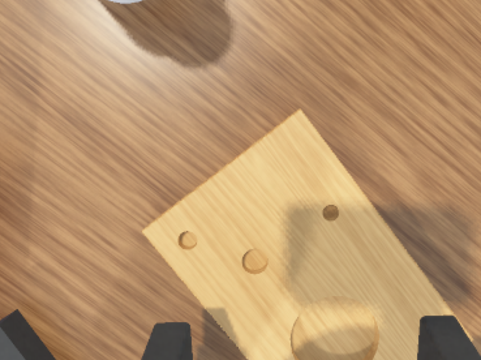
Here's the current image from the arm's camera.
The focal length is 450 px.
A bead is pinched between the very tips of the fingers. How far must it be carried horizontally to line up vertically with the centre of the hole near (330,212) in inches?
1.6

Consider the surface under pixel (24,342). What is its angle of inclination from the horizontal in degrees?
90

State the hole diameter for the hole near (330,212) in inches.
0.3

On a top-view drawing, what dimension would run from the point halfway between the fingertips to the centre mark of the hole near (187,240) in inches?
2.0

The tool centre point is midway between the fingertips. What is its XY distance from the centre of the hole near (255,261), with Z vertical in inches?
0.9

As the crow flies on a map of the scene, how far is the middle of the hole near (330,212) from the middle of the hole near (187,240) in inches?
2.5

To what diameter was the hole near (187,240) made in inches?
0.3

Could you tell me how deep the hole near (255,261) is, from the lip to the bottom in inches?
0.2

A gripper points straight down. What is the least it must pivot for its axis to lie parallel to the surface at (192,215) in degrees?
90

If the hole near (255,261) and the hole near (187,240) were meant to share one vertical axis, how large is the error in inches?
1.2

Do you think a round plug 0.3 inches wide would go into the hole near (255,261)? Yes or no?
Yes

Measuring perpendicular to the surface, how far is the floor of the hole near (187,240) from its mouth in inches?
0.2

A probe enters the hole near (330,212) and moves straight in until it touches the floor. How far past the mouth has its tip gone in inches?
0.2

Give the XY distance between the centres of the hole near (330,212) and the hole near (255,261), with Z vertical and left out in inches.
1.5

